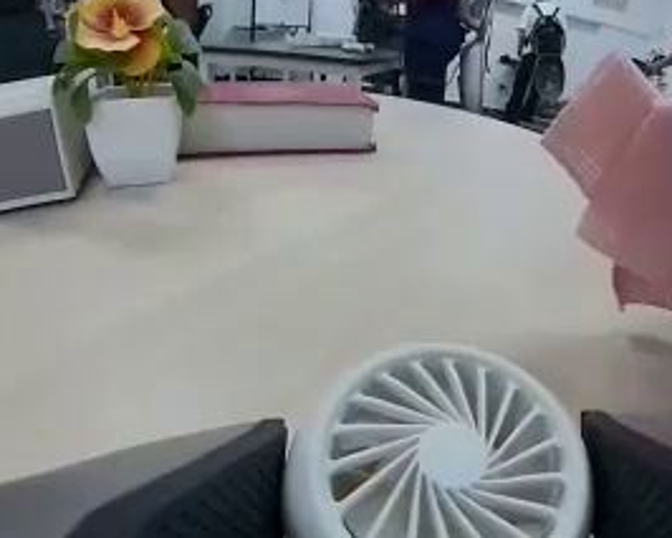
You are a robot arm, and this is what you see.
Check whether the small white fan at (435, 488) lies at a greater depth than pixel (534, 36). True or false? It may not be in the frame, in which case answer null.
false
i need the depth for pixel (425, 453)
70 mm
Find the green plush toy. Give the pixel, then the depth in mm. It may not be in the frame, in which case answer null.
null
Could you estimate how far pixel (342, 119) is from the camera?
364 mm
